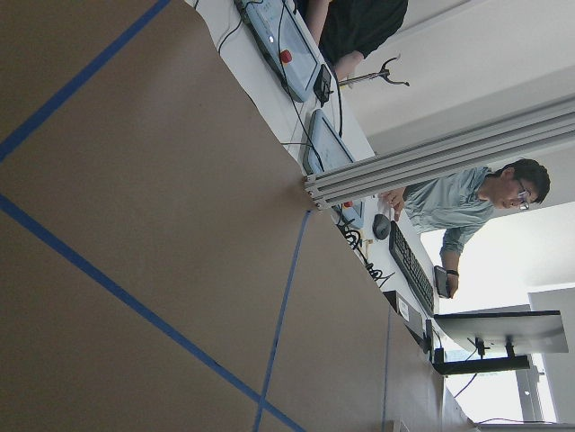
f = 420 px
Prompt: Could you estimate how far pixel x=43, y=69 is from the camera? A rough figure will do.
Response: That's 38 centimeters.

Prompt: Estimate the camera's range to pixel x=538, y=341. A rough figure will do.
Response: Maybe 126 centimeters.

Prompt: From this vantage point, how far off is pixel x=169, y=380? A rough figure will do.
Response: 42 centimeters from the camera.

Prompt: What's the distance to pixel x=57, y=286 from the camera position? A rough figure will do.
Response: That's 35 centimeters.

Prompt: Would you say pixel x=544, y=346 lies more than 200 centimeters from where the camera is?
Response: No.

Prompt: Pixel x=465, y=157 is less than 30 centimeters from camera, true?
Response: No.

